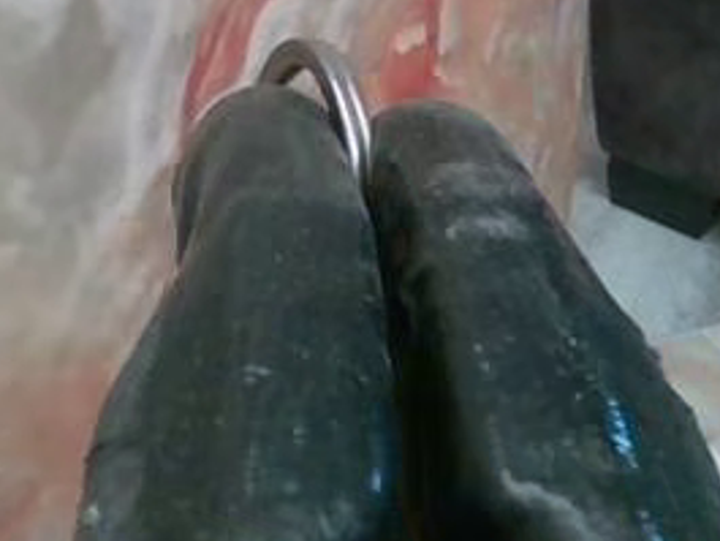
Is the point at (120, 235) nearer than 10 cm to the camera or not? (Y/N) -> N
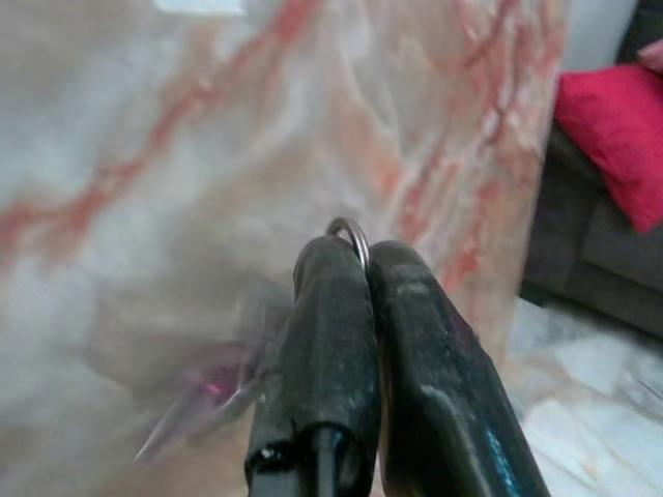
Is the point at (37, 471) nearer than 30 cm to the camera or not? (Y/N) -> Y
